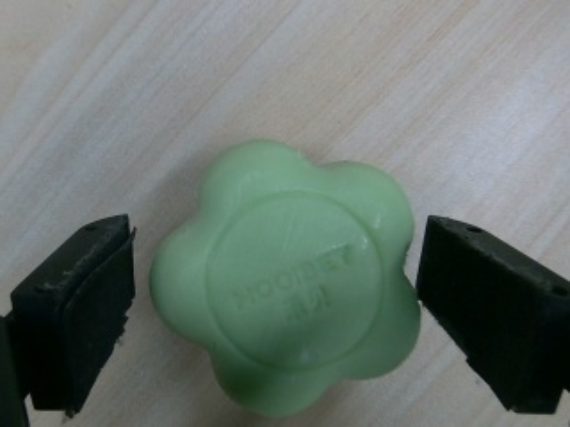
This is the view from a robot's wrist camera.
| the green flower-shaped soap @ (280, 285) width (real) | 5.7 cm |
| depth at the green flower-shaped soap @ (280, 285) | 8.3 cm |
